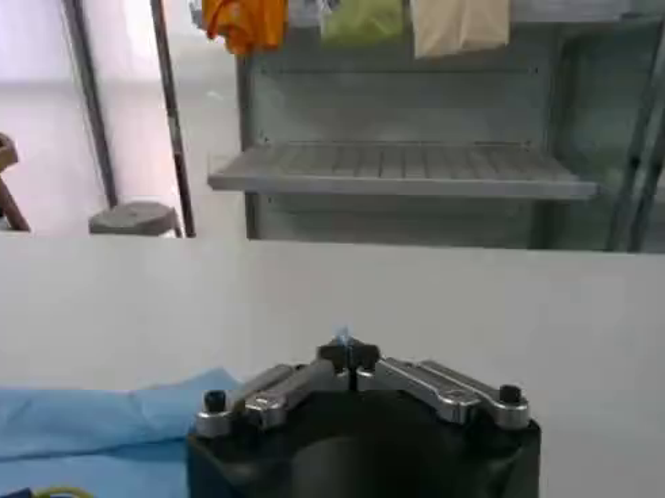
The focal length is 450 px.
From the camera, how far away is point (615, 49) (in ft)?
3.104

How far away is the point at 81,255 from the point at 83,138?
150.8 centimetres

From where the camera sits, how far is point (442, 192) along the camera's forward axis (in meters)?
1.033

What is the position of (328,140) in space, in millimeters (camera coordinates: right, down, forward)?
(-12, -335, 1392)

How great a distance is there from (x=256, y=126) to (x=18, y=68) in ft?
3.491

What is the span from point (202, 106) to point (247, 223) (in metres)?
0.488

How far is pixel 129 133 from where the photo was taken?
173.5 cm

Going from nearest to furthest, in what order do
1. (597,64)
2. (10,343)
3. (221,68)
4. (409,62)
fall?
(10,343), (597,64), (409,62), (221,68)

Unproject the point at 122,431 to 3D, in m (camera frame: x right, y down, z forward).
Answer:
(-0.128, 0.111, 0.271)

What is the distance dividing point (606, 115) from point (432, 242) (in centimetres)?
59.1

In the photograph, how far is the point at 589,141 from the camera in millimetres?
1058

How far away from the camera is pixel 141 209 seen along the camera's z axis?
5.417ft

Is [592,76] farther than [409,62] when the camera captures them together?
No

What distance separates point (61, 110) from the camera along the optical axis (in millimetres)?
1763

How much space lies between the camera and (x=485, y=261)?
496 millimetres

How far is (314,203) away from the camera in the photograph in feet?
4.715

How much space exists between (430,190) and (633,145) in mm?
402

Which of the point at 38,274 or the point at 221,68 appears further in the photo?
the point at 221,68

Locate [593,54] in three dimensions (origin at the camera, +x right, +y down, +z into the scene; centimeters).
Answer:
(62.3, -46.2, 106.1)

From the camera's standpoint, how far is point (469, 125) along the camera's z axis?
4.317 ft

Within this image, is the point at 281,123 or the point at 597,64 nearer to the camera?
the point at 597,64

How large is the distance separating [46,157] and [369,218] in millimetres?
1399

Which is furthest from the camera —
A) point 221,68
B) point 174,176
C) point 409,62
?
point 174,176
